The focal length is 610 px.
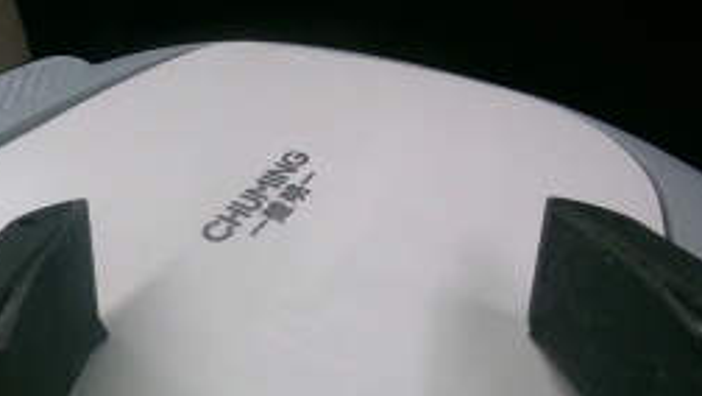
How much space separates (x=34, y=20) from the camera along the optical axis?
1389 millimetres

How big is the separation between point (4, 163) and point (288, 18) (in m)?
1.23

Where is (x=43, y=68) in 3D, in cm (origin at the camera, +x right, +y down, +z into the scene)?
(-9.7, -4.1, 17.9)

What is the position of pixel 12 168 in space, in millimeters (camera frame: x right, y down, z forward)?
(-85, -7, 141)

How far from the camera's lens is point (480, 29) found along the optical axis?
1103 mm

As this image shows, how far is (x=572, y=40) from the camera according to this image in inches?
40.62

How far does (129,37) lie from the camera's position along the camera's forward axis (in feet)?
5.22

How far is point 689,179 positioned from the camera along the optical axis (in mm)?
164

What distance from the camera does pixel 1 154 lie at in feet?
0.48

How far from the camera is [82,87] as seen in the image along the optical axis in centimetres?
17.2

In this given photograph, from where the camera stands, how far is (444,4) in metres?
1.12

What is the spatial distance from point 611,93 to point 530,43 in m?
0.15

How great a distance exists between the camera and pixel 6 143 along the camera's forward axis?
15.0 cm

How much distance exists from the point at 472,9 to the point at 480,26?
0.03 metres

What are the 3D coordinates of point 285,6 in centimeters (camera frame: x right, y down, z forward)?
(-14.4, -41.3, 130.3)
